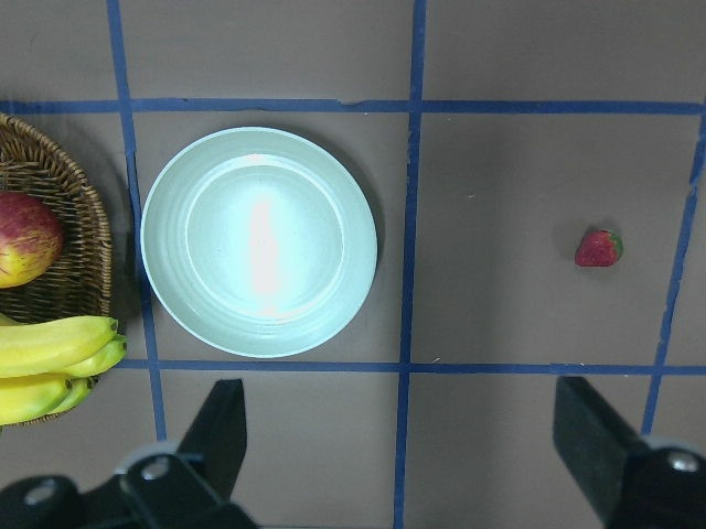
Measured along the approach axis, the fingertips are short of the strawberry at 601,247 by 11 inches.
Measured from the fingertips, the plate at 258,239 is 12 inches away.
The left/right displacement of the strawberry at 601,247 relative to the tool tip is 7 inches right.
